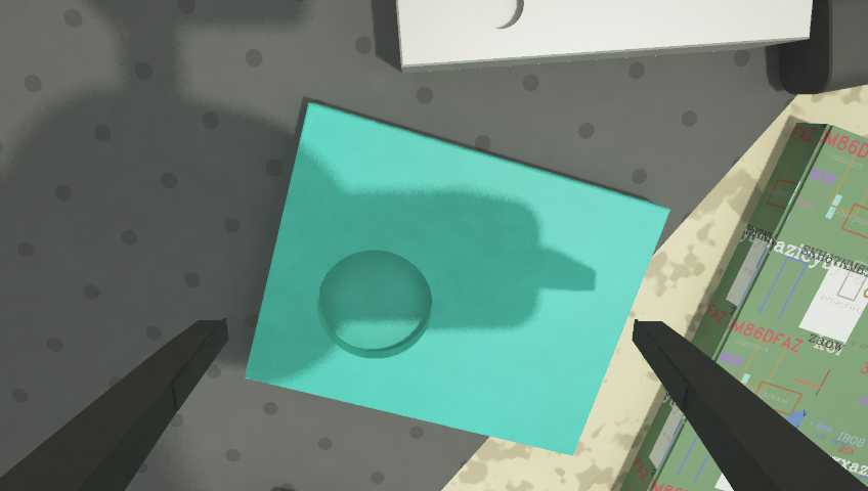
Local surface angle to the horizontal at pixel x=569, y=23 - 0°
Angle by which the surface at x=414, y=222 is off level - 0°
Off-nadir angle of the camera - 14°
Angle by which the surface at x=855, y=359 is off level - 0°
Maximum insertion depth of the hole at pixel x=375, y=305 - 5 mm
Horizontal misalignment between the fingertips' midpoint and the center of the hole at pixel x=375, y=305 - 15 mm
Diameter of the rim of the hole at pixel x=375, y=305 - 33 mm
